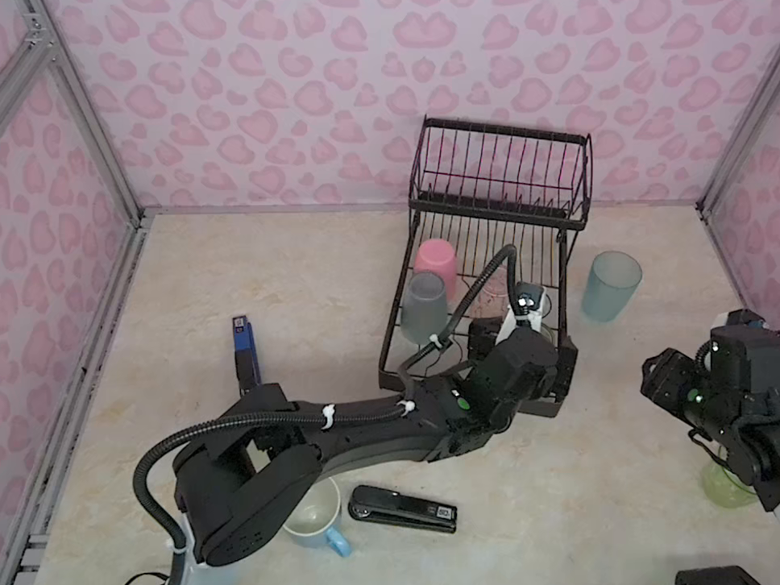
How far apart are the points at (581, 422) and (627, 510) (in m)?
0.137
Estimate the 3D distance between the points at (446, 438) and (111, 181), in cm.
89.8
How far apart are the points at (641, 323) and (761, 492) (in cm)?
53.1
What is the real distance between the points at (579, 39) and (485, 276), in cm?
58.4
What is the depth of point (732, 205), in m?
1.204
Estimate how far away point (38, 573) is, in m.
0.816
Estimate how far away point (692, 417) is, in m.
0.663
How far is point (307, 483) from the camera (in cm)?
47.4
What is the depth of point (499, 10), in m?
0.959
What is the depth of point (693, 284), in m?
1.115
